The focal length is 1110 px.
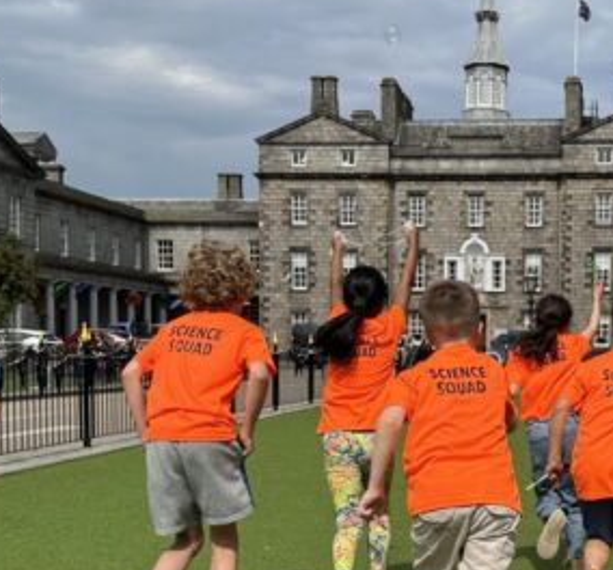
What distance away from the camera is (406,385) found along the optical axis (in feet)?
13.0

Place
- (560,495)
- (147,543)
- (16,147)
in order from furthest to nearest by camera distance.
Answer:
(16,147) → (147,543) → (560,495)

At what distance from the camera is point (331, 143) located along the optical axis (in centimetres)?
7045

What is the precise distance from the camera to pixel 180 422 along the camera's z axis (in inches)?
188

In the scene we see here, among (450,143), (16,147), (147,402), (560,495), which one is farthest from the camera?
(450,143)

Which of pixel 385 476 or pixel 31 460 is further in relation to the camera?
pixel 31 460

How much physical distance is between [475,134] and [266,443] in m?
58.0

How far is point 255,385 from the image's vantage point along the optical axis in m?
4.78

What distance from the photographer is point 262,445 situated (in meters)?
15.3

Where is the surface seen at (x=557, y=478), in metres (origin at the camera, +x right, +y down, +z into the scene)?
(1.37, 1.05, 5.95)

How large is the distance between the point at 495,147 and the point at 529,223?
5381mm

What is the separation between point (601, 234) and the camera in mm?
67624

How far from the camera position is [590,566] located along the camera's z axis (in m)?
5.17

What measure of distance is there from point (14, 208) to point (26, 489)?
51.0 m

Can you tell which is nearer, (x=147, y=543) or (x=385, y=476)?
(x=385, y=476)

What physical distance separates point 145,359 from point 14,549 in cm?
314

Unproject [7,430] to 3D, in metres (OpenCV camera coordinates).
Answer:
(-4.24, 2.07, 15.79)

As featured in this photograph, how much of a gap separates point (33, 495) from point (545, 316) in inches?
213

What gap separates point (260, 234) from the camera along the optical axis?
73.7 m

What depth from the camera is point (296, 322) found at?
70.2 meters

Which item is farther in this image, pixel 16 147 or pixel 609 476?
pixel 16 147

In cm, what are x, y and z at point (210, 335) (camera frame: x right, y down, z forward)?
(-42, 22, 485)

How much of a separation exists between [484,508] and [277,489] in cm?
729
